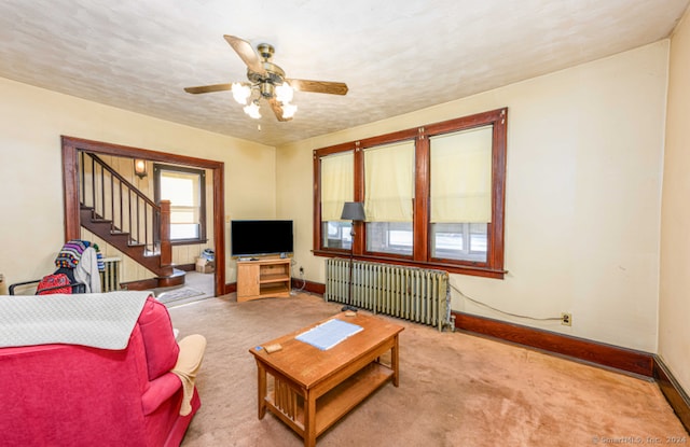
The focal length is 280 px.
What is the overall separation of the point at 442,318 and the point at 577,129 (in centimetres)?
232

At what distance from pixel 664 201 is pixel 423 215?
2.05 metres

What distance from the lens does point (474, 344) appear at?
9.54ft

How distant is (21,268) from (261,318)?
2.58 meters

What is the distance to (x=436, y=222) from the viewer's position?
3.48 metres

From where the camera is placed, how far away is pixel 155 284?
5.23 m

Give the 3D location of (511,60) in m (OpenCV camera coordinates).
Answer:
(1.48, -1.45, 2.45)

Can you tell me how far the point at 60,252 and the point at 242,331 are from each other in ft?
6.85

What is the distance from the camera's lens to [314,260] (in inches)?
190

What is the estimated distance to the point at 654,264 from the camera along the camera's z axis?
228 cm

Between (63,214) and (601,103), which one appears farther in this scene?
(63,214)

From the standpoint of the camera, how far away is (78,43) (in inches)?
86.4

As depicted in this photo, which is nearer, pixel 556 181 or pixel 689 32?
pixel 689 32

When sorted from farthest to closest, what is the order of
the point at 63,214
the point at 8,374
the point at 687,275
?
the point at 63,214, the point at 687,275, the point at 8,374

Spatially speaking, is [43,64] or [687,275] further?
[43,64]

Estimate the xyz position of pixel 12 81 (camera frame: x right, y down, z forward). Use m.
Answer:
(-3.43, -1.47, 2.84)

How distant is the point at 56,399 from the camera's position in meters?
1.10

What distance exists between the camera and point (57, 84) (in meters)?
2.90

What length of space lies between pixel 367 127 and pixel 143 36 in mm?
2722

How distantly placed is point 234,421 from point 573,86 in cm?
394

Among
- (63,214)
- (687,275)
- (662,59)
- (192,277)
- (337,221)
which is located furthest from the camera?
(192,277)

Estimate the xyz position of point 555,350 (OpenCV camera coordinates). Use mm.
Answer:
(2052, 1238, 2680)

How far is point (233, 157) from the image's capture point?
4.75 m
